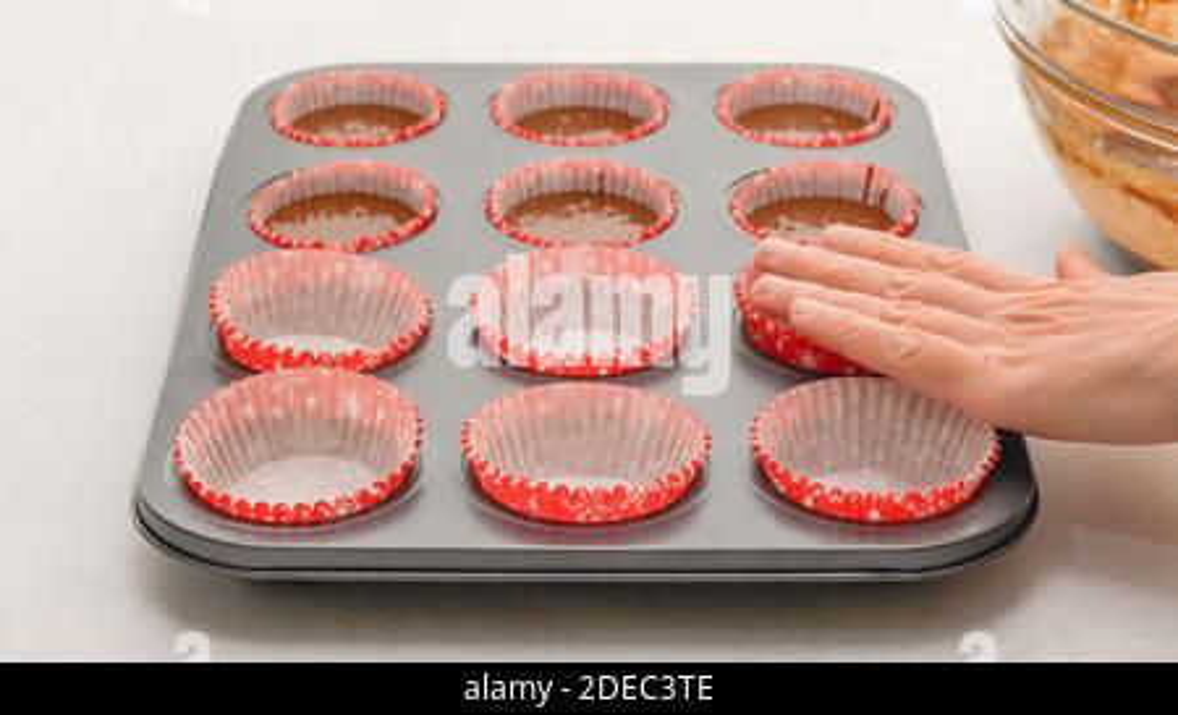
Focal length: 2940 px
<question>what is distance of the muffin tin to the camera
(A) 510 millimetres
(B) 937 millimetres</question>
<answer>(B) 937 millimetres</answer>
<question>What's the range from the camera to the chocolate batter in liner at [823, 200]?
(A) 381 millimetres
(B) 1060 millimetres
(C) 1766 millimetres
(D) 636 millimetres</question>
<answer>(B) 1060 millimetres</answer>
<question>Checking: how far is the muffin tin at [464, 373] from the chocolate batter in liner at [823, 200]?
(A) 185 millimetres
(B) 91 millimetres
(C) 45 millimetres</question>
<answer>(A) 185 millimetres</answer>
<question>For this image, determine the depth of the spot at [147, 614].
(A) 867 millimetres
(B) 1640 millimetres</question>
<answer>(A) 867 millimetres</answer>
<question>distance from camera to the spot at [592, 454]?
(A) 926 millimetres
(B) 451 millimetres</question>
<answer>(A) 926 millimetres</answer>
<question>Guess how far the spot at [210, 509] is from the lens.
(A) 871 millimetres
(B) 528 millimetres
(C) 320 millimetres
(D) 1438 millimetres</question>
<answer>(A) 871 millimetres</answer>
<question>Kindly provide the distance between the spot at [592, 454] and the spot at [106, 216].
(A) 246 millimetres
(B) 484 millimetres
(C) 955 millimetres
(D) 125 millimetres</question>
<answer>(A) 246 millimetres</answer>
